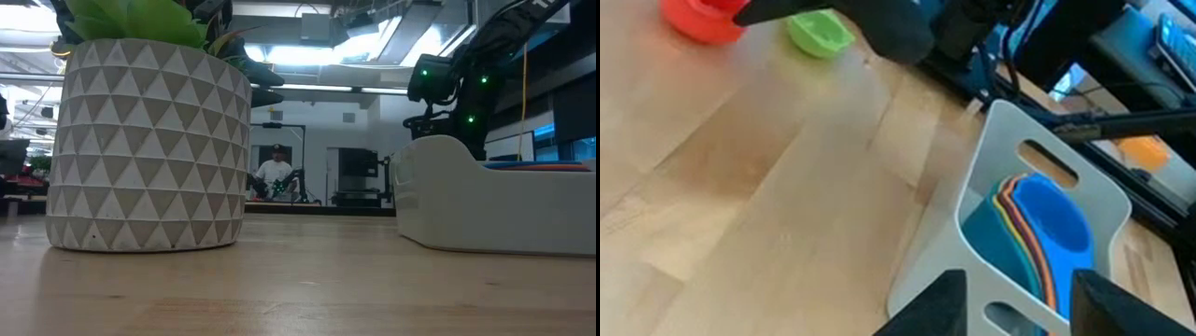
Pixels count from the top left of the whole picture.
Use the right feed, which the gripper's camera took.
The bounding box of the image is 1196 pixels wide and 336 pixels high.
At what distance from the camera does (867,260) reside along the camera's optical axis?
13.61 inches

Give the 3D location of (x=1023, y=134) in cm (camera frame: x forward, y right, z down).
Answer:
(42.6, 9.7, -2.6)

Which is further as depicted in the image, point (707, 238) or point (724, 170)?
point (724, 170)

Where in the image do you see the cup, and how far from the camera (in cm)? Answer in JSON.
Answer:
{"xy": [701, 4], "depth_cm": 38.3}

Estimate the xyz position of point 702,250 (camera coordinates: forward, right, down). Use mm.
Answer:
(289, -96, 41)

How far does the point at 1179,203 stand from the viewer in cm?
65.6

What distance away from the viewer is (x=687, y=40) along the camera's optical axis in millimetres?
400

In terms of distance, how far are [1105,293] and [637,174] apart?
270mm

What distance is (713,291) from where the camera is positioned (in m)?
0.28

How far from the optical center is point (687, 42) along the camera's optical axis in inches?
15.68

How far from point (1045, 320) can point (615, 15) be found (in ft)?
1.06

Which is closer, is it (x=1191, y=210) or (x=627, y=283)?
(x=627, y=283)

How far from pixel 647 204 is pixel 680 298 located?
54mm

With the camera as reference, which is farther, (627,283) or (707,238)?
(707,238)

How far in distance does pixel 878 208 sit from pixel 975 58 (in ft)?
0.91

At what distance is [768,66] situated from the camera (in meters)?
0.43

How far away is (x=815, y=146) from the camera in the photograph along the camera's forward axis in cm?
39.6

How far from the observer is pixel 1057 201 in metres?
0.38
